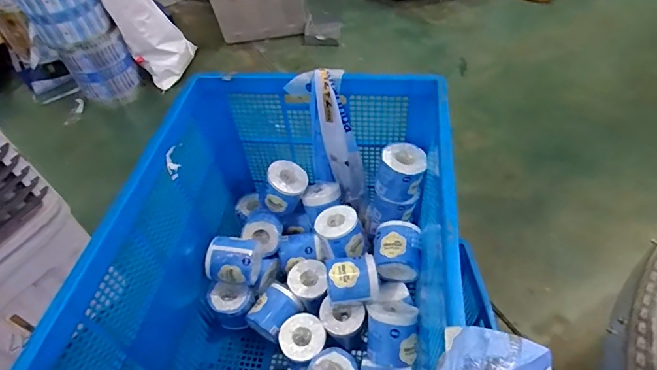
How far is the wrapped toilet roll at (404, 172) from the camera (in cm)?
96.7
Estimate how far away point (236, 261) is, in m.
0.934
